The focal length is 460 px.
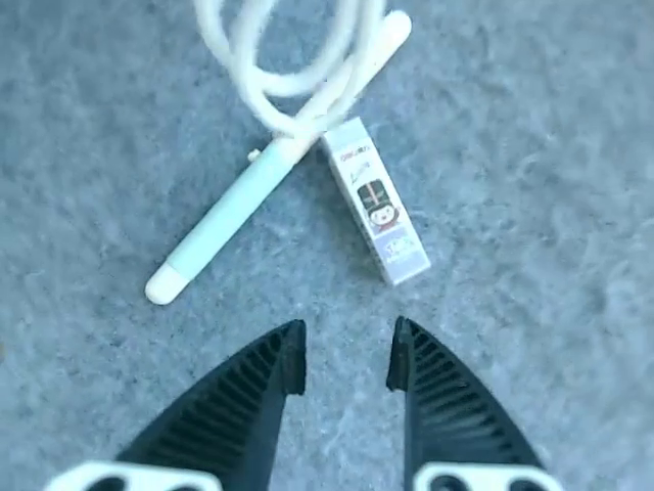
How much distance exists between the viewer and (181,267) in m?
0.165

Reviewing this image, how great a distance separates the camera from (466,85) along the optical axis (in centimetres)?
18.6

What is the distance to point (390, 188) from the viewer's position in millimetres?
167

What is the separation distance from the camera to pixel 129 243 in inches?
6.87

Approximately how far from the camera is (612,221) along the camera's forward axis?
0.608 ft

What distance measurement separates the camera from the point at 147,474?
7.1 centimetres

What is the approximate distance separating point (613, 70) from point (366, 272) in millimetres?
132

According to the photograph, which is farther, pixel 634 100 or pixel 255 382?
pixel 634 100

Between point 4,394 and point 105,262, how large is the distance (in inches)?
2.38

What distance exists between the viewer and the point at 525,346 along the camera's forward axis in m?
0.180

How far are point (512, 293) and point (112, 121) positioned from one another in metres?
0.168

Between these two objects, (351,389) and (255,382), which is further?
(351,389)

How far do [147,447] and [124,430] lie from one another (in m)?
0.108

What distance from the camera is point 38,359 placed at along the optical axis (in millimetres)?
170

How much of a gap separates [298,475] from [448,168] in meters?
0.131

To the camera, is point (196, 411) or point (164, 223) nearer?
point (196, 411)

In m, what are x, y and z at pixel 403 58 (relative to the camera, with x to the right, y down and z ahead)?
(0.026, -0.075, 0.185)

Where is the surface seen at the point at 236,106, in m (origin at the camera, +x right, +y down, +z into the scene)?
(-0.040, -0.054, 0.180)

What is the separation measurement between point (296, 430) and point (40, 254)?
11.6 cm

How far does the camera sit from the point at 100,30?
0.180 metres

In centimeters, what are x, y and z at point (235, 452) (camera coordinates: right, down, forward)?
(-1.8, 3.7, 8.2)
